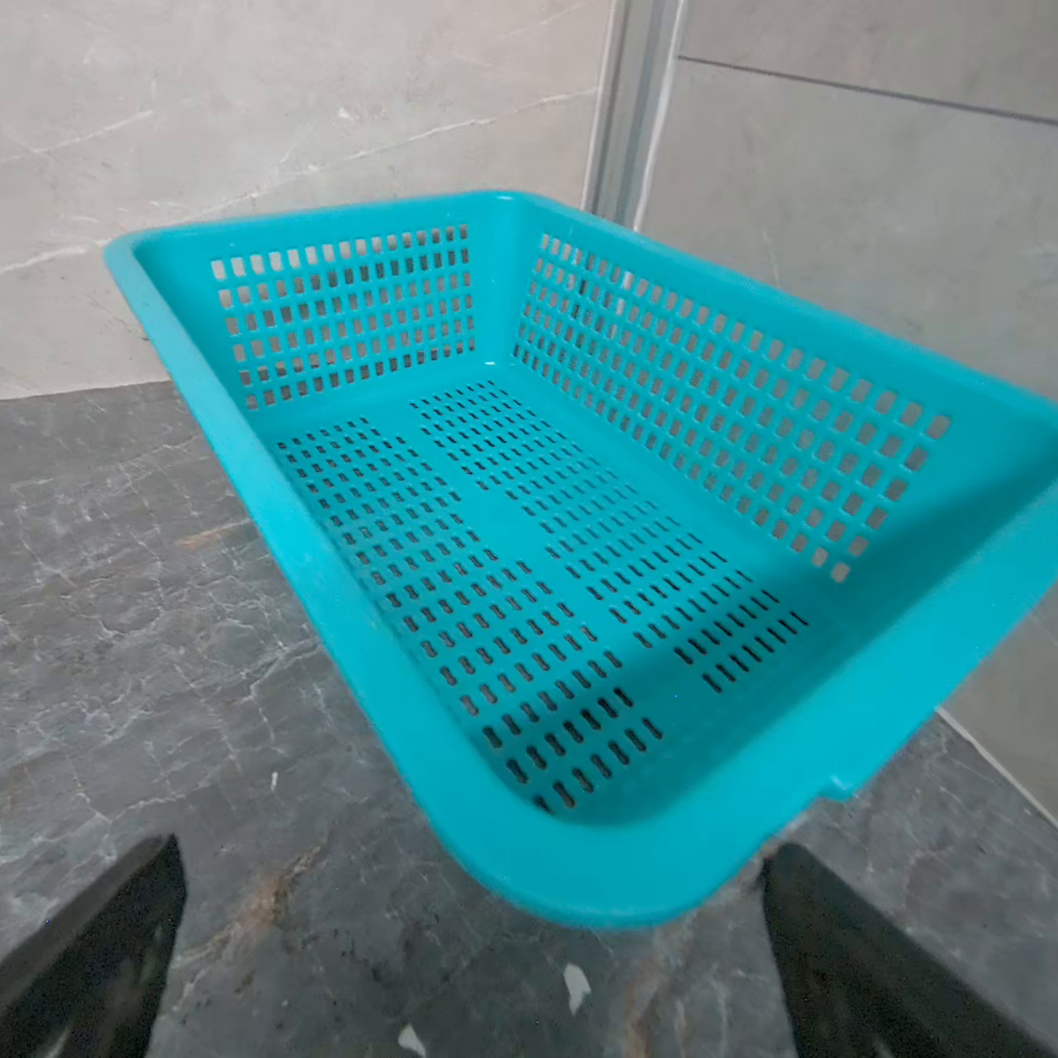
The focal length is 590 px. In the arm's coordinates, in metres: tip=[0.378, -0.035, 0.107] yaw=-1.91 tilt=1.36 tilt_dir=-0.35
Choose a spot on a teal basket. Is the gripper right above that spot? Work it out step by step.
Teal basket: pixel (659, 531)
Going straight down, the gripper lands at: (470, 868)
Error right in the image ≈ 0.103 m
Error up in the image ≈ 0.198 m
Image right, in the arm's axes = (cos(yaw), sin(yaw)) = (cos(-1.91), sin(-1.91)) = (-0.333, -0.943)
Image up, in the arm's axes = (-sin(yaw), cos(yaw)) = (0.943, -0.333)
Move = error right × image right + error up × image up = 0.103 × (-0.333, -0.943) + 0.198 × (0.943, -0.333) = (0.152, -0.163) m
Target = tip + move = (0.378, -0.035) + (0.152, -0.163) = (0.530, -0.198) m
Distance to move = √(0.152² + (-0.163)²) = 0.223 m
Lined up (within 0.02 m)? 0.223 ≥ 0.02, so no
